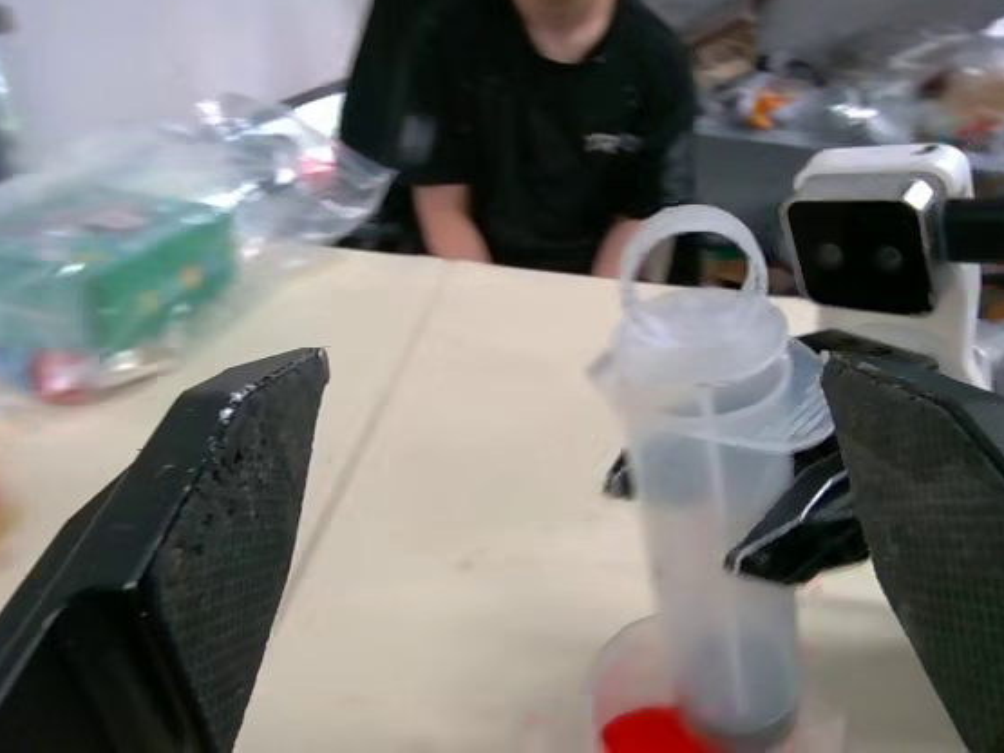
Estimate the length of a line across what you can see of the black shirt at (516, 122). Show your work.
Physical span ~ 37.8 cm
Edge pixels: (406, 116), (691, 133)
Span in pixels = sqrt((691 - 406)**2 + (133 - 116)**2) = 286 px
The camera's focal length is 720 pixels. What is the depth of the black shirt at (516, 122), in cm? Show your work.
Distance = focal length * physical span / span in pixels = 720 * 37.8 / 286 = 95.2 cm
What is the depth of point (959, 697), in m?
0.072
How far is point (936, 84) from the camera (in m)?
1.349
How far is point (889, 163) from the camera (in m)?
0.191
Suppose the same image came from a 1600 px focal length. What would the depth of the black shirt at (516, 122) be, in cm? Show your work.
Distance = focal length * physical span / span in pixels = 1600 * 37.8 / 286 = 211.5 cm
